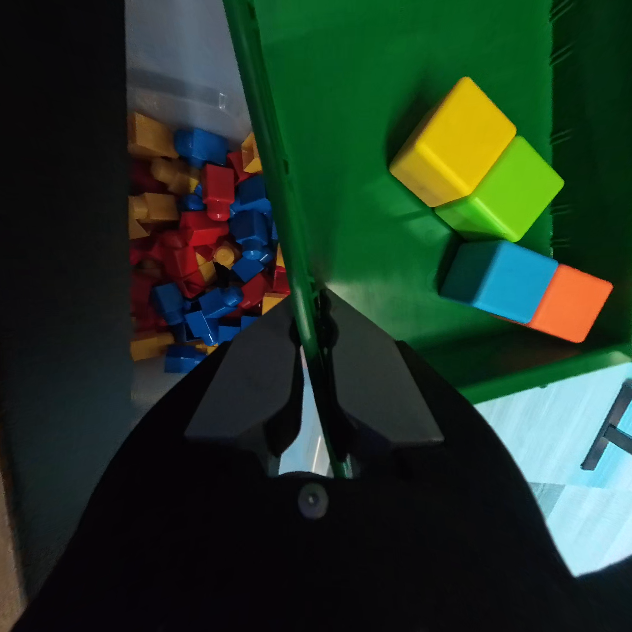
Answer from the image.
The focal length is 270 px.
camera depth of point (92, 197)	8.5 cm
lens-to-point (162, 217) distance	34.5 cm
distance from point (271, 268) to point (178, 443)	36.2 cm
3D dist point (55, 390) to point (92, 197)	6.2 cm
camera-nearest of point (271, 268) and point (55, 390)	point (55, 390)
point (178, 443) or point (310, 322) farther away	point (310, 322)
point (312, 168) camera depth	16.3 cm
